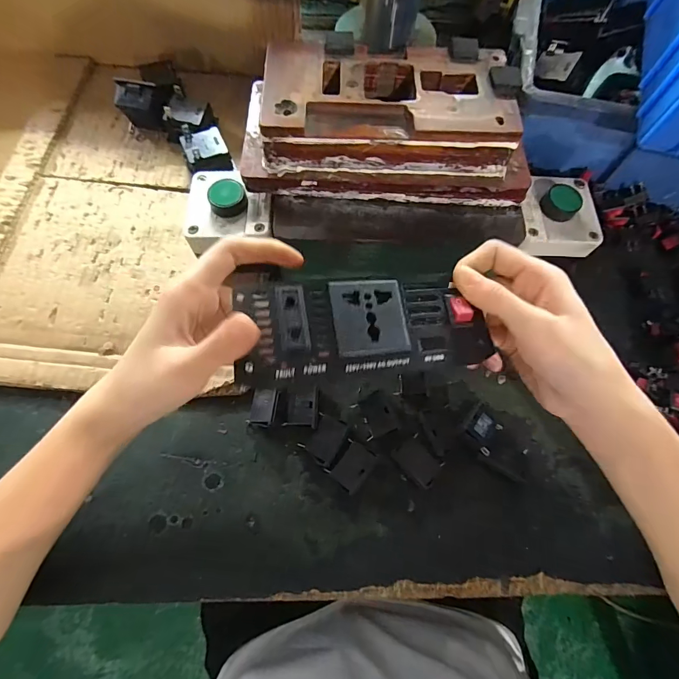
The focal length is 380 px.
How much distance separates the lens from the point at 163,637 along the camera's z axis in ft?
2.720

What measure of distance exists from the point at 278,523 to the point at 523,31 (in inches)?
17.69

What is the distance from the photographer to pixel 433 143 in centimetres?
26.6

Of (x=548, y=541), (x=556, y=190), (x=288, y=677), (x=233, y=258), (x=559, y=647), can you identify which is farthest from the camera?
(x=559, y=647)

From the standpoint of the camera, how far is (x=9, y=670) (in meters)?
0.789

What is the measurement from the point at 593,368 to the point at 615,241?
237 millimetres

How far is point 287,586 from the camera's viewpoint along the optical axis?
26.0 cm

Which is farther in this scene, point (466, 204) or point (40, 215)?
point (40, 215)

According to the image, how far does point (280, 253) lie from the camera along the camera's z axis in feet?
0.720

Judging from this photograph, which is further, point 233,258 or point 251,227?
point 251,227

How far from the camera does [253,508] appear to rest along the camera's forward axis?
0.279 metres

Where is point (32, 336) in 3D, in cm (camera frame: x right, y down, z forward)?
(-24.8, -0.2, 31.5)

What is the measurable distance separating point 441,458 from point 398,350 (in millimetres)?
124

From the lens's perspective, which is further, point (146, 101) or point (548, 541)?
point (146, 101)

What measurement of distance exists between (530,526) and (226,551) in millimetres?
217

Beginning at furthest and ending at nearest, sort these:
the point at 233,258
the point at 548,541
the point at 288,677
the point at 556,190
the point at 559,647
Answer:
the point at 559,647 → the point at 288,677 → the point at 556,190 → the point at 548,541 → the point at 233,258

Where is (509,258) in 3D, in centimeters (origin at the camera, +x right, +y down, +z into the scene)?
(10.4, -5.0, 23.3)

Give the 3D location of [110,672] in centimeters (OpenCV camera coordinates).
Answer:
(-47.2, 68.8, 79.5)

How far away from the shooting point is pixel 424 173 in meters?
0.289

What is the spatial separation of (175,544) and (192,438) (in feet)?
0.237

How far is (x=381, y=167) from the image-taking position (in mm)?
285

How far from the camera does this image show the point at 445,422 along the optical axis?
0.976ft

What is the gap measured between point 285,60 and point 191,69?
0.679 feet
